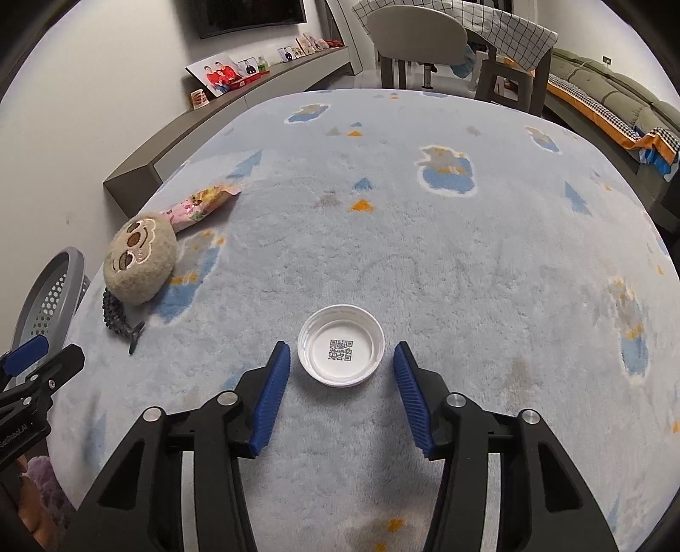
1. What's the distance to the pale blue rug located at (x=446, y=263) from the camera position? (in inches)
5.9 in
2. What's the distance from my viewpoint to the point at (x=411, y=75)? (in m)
2.056 m
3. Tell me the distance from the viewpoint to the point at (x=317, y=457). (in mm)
101 mm
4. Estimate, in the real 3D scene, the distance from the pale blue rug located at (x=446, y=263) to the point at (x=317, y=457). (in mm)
128 mm
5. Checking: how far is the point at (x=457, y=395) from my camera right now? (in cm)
7.6 cm
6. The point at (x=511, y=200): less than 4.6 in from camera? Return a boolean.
false
